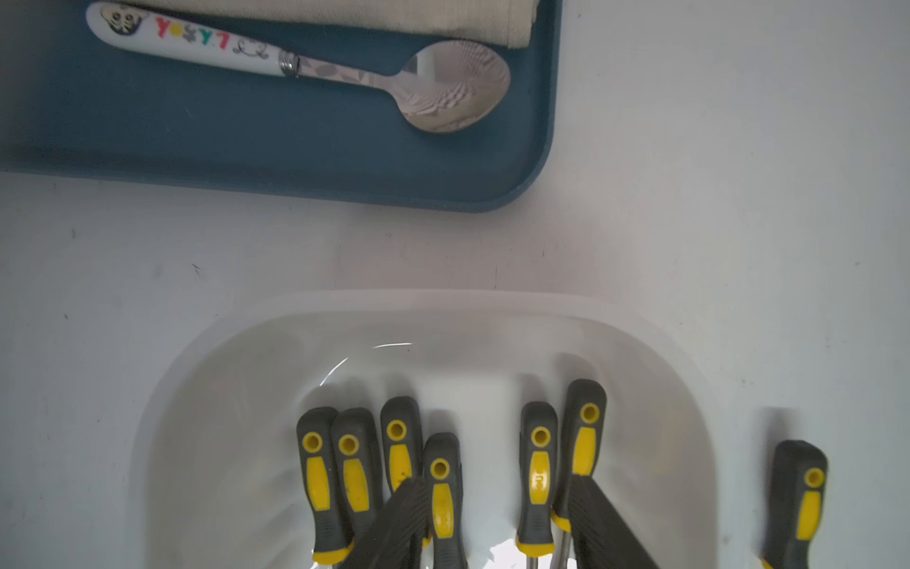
Operator: From fingertips to the blue tray at <246, 142>, what's the distance, in cm? Tell me briefly.
Robot: Something like 17.6 cm.
Operator: Along the approach direction, how far is the seventh file at <800, 493> past the fingertips, in cm? Tell me briefly.
Robot: The seventh file at <800, 493>: 3.1 cm.
Operator: How far vertically does the seventh file at <800, 493> sit from the gripper's forward line, in the gripper's own frame, in cm? Tell me briefly.
Robot: Nudge it 5.3 cm down.
Operator: sideways and vertical correction to aim the gripper at the spoon at <444, 93>, in cm? Tell me briefly.
Robot: Needs 1.4 cm left and 10.2 cm up to point at the spoon at <444, 93>.
Operator: To grab the seventh file at <800, 493>, do I steer left or right? Tell me briefly.
Robot: I'm going with right.
Operator: How far forward until the jaws are level with the spoon at <444, 93>, in cm? Tell me briefly.
Robot: About 11.0 cm.
